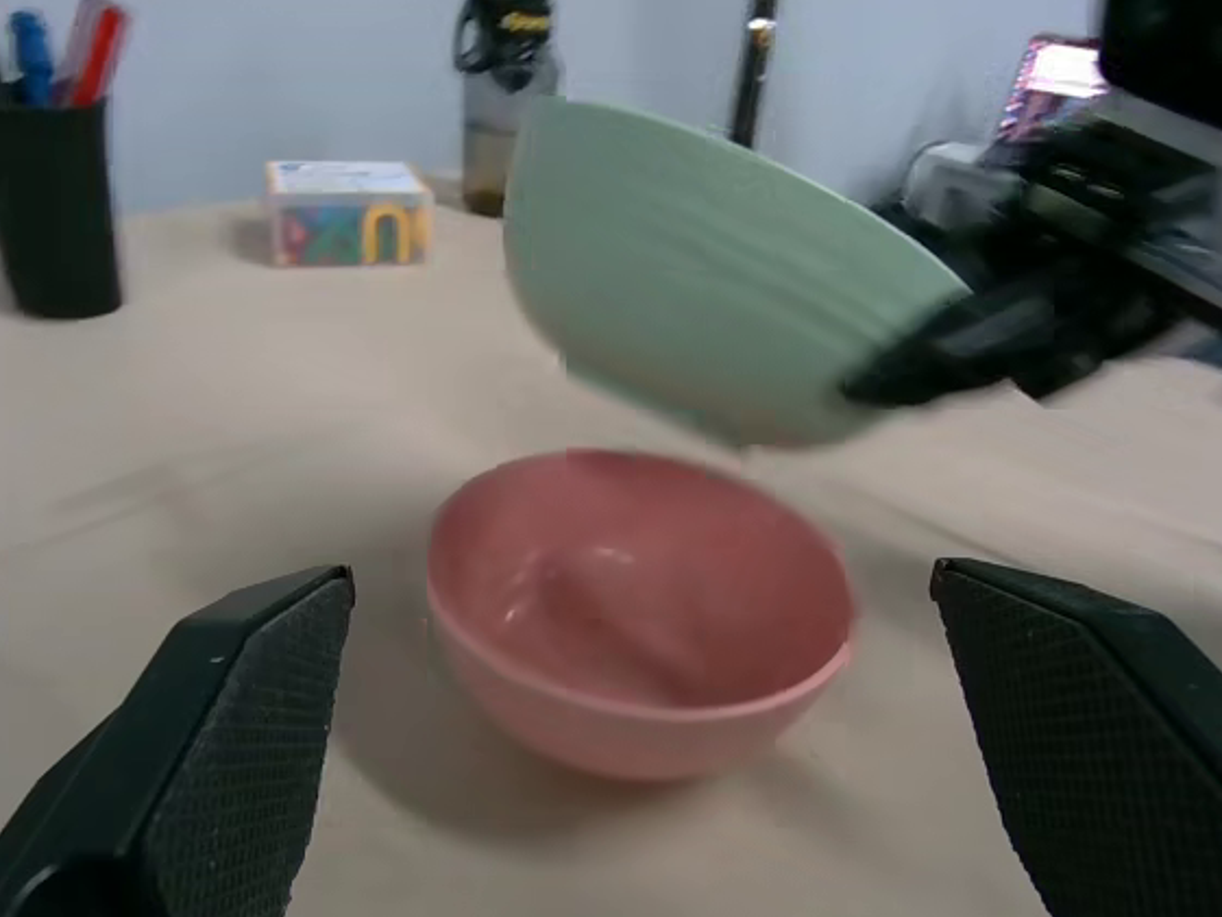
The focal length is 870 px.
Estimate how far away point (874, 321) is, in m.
0.211
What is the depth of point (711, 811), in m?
0.252
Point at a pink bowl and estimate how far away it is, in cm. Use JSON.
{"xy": [637, 610], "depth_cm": 31.5}
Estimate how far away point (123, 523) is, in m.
0.344
